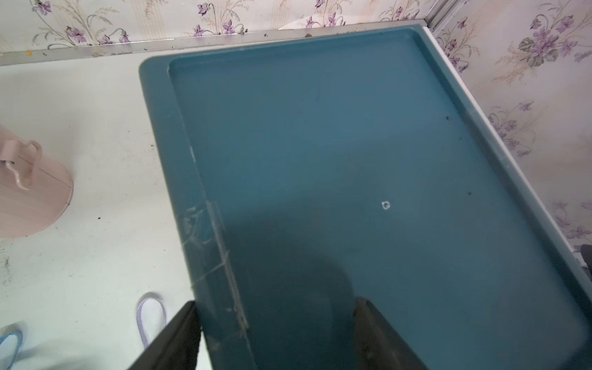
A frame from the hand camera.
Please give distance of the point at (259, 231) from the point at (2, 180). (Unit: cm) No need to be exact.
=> 25
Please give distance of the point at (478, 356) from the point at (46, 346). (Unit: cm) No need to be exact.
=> 36
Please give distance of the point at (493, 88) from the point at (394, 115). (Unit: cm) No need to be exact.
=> 63
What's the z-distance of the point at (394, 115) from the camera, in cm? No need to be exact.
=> 14
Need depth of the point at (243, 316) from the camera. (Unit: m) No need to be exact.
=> 0.09
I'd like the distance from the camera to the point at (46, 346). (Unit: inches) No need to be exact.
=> 9
